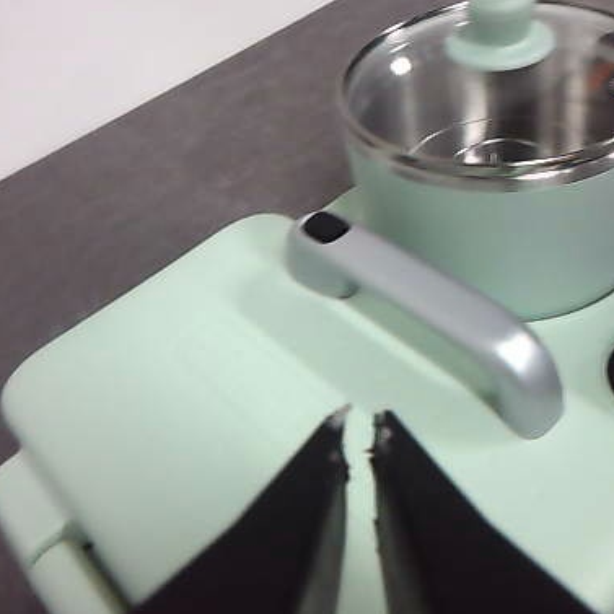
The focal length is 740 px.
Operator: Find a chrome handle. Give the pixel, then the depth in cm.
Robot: (430,316), 27.8 cm
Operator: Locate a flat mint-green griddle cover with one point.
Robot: (236,407)
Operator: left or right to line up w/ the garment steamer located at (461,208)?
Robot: Can't see any garment steamer.
